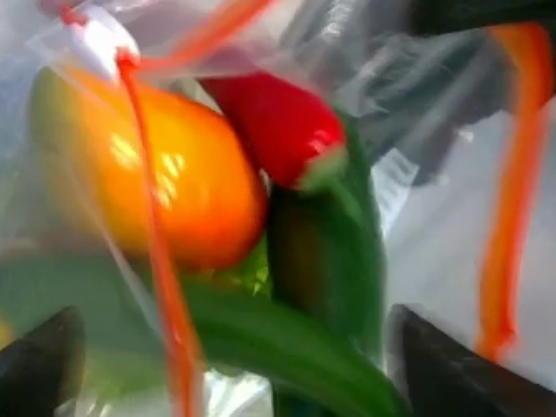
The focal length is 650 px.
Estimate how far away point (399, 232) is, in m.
0.48
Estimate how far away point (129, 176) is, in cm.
17.8
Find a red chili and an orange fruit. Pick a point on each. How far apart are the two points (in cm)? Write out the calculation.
Red chili: at (288, 126), depth ≈ 20.2 cm
Orange fruit: at (81, 121), depth ≈ 17.6 cm
Gap across the image ≈ 5.8 cm
Depth gap = 20.2 - 17.6 = 2.6 cm
Distance = √(gap across the image² + depth gap²) = √(5.8² + 2.6²) = 6.4 cm
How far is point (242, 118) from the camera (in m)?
0.21
